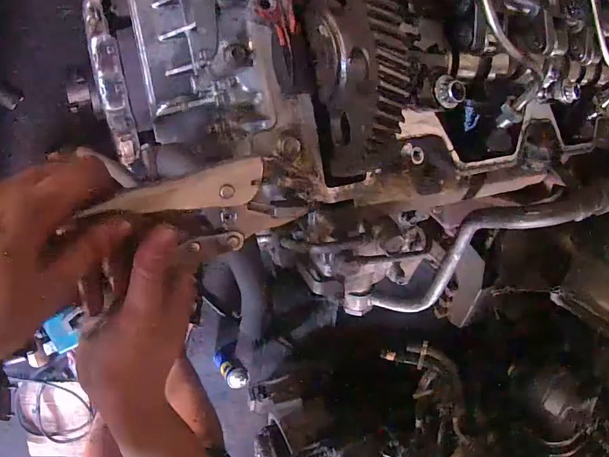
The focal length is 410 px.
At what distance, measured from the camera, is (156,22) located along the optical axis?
0.466m

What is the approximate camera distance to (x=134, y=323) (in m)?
0.211

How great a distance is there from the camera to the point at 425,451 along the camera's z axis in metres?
0.729

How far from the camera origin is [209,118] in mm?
521

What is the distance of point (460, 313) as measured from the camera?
70.8cm

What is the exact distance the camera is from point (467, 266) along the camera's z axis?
66.4cm

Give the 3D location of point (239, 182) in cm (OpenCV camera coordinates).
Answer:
(-3.7, -2.7, 23.5)

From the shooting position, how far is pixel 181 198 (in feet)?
0.727

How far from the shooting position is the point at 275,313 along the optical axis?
1.232 metres

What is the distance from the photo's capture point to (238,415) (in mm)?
1192
